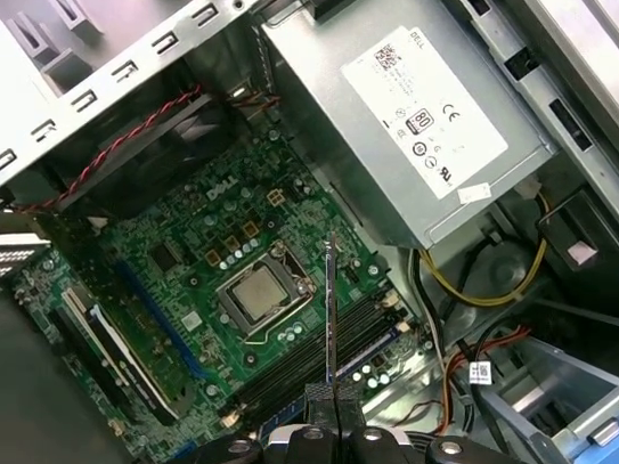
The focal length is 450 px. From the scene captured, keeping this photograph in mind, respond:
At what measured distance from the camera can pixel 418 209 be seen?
0.704 ft

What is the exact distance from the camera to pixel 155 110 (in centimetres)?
21.3

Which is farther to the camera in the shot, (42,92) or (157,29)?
(42,92)

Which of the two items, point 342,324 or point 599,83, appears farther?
point 342,324

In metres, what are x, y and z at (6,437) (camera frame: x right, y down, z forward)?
(-0.181, 0.122, 0.266)

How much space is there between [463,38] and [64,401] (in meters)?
0.351

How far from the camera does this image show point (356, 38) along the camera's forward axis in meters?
0.216

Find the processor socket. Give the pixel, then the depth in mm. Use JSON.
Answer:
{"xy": [257, 295], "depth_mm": 348}

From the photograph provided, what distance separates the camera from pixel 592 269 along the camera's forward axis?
279 millimetres

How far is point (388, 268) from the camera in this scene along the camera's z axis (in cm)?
36.5

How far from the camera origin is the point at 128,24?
0.365 m

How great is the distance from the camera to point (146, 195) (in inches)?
11.30

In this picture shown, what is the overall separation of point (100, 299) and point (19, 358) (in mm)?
93

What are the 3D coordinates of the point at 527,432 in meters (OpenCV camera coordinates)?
(0.109, 0.100, 0.226)

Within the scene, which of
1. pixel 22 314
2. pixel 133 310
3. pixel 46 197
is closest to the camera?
pixel 46 197

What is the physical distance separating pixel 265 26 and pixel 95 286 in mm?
192

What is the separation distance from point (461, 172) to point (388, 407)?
0.223 m

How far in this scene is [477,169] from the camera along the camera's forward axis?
0.215 m

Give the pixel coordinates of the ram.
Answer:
(331,311)
